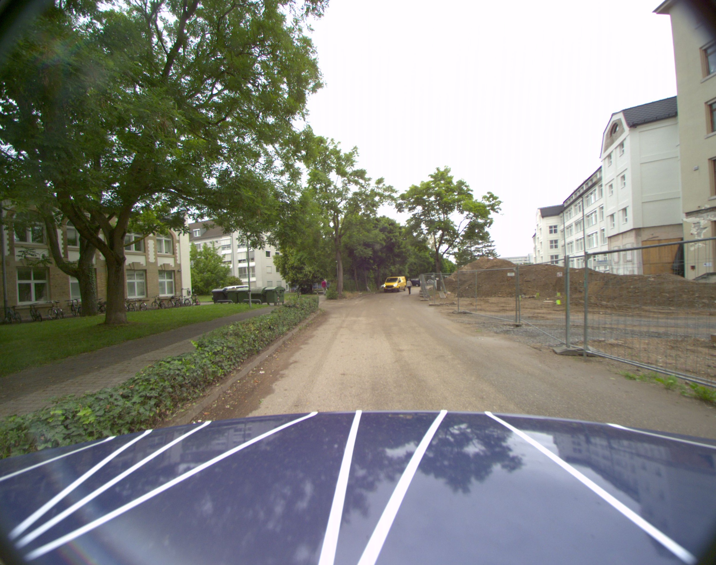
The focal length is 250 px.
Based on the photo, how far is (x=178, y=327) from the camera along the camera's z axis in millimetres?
9312

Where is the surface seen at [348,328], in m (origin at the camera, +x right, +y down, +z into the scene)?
(-0.42, 1.61, 9.41)

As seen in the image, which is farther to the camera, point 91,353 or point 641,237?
point 641,237

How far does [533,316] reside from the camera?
35.8ft

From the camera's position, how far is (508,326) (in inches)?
362

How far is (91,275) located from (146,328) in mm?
7980

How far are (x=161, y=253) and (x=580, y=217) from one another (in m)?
71.0

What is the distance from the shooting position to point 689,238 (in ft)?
59.1

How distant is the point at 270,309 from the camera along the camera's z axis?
16.4 meters

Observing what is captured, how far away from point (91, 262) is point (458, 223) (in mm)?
27521

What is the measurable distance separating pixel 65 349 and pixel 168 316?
7.38m

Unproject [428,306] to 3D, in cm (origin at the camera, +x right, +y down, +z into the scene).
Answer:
(441, 136, 1609)

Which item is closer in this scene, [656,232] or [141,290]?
[141,290]

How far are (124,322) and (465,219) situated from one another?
20.6 m

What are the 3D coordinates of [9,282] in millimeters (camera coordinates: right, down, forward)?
(-20079, -189, 14415)

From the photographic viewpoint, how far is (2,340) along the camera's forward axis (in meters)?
7.96

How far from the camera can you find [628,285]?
12905 millimetres

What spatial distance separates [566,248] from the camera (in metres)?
61.9

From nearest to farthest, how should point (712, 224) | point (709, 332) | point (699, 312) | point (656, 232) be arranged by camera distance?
point (709, 332), point (699, 312), point (712, 224), point (656, 232)

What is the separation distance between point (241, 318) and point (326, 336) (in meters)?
5.88

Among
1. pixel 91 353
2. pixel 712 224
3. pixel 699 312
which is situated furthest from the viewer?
pixel 712 224

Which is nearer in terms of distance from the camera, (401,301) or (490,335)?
(490,335)

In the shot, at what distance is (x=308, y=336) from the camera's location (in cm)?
805
